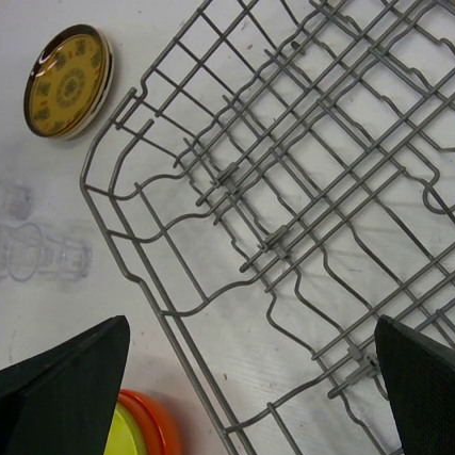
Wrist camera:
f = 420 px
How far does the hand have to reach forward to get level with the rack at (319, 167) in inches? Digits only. 8.2
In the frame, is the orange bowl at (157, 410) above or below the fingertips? below
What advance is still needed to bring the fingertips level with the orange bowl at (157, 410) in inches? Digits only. 1.9
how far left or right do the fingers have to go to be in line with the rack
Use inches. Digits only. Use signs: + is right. +2.3
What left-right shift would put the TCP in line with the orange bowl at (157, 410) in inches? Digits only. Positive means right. -3.1
